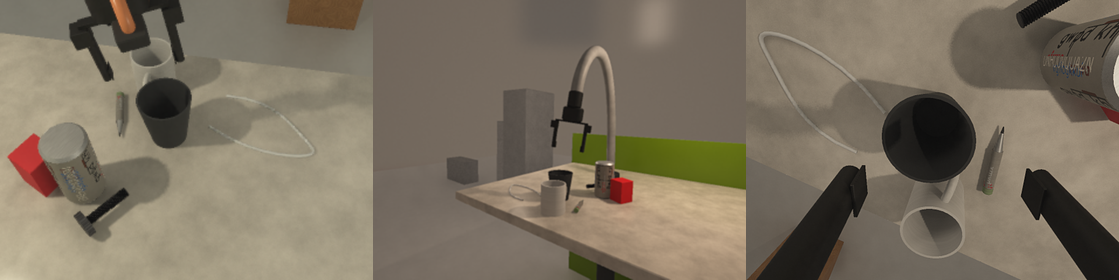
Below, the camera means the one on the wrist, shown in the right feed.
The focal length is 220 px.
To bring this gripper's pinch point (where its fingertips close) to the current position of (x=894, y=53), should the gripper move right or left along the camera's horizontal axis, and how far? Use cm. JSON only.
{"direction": "left", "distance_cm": 5.1}

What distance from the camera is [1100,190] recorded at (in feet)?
0.952

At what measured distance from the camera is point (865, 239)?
1.347 metres

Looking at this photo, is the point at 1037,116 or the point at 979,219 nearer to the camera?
the point at 1037,116

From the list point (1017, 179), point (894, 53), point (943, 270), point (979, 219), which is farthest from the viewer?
point (943, 270)

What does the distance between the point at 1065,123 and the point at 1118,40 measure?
0.151m

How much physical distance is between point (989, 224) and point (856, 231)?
1212mm

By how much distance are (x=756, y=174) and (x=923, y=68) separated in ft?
4.702

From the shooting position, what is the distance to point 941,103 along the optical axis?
270mm

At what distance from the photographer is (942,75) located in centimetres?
26.2

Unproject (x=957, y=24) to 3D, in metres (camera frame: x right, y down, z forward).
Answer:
(0.027, -0.125, 0.241)

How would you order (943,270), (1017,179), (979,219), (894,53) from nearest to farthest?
1. (894,53)
2. (1017,179)
3. (979,219)
4. (943,270)

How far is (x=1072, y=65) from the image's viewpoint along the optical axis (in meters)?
0.172

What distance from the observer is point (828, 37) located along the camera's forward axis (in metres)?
0.261

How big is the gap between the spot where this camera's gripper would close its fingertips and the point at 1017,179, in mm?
210

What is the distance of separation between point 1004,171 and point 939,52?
171 mm

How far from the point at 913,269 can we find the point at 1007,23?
1.493 meters

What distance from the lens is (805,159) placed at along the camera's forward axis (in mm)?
326

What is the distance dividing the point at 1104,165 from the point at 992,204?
0.147m

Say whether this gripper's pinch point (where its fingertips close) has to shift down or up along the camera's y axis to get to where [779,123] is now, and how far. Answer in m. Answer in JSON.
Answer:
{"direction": "up", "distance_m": 0.045}

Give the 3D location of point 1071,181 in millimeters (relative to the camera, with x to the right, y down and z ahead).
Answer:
(181, 54, 291)

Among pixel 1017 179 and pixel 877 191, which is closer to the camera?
pixel 1017 179

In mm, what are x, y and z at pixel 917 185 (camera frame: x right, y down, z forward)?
(-20, 58, 285)

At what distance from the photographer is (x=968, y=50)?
24.9 cm

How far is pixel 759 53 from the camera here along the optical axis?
27.7 centimetres

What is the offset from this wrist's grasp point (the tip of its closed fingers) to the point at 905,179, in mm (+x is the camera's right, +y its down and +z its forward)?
(-46, 34, 198)
